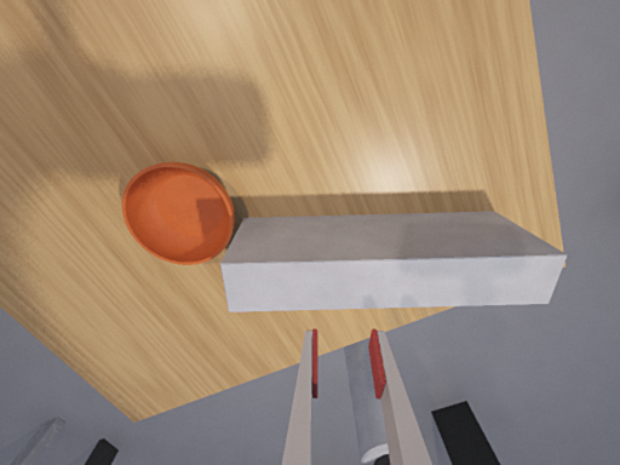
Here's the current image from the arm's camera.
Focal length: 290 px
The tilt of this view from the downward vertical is 25 degrees.
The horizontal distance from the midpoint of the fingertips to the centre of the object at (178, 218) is 13.3 centimetres.
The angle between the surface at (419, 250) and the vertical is 0 degrees.
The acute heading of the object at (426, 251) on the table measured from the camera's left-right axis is 1 degree.
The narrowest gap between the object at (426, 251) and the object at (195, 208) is 0.5 centimetres.
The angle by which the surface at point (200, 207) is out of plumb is 90 degrees.
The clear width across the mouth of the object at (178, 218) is 9.3 centimetres.
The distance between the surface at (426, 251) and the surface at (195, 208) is 22.0 centimetres.
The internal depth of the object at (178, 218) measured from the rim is 2.9 centimetres.
